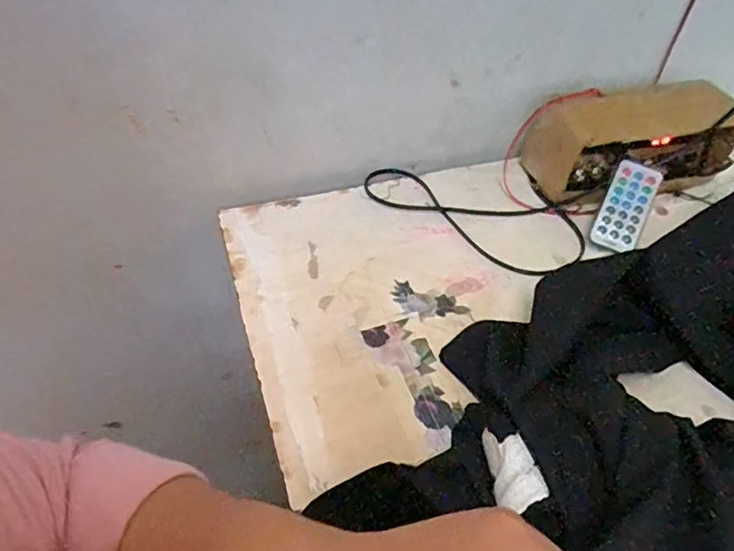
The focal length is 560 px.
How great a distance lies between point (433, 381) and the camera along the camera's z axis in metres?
0.405

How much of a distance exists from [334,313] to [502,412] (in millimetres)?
152

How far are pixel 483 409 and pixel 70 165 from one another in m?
0.371

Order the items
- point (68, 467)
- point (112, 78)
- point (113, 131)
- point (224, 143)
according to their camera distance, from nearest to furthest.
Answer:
1. point (68, 467)
2. point (112, 78)
3. point (113, 131)
4. point (224, 143)

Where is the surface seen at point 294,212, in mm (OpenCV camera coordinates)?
(-66, -57, 512)

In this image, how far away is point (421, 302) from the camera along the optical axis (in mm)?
452

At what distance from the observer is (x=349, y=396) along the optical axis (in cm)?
39.5

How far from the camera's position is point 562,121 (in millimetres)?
520

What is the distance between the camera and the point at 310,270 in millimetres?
467

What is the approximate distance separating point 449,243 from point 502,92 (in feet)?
0.512

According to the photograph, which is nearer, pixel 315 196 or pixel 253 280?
pixel 253 280

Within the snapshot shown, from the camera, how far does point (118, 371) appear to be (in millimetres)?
633

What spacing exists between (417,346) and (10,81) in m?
0.331

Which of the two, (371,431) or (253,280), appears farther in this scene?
(253,280)

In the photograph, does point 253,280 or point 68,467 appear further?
point 253,280

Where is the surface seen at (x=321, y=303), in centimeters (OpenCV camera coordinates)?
(-3.6, 2.2, 44.9)

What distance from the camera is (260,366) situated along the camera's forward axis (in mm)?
403

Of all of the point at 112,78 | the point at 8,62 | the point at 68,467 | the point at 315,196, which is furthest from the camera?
the point at 315,196

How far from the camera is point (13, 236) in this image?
1.581 feet

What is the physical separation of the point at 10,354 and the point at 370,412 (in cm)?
40.1

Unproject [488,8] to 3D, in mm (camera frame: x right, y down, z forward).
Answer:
(102, -224, 473)

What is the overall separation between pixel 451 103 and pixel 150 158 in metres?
0.270

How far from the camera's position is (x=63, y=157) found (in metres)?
0.444
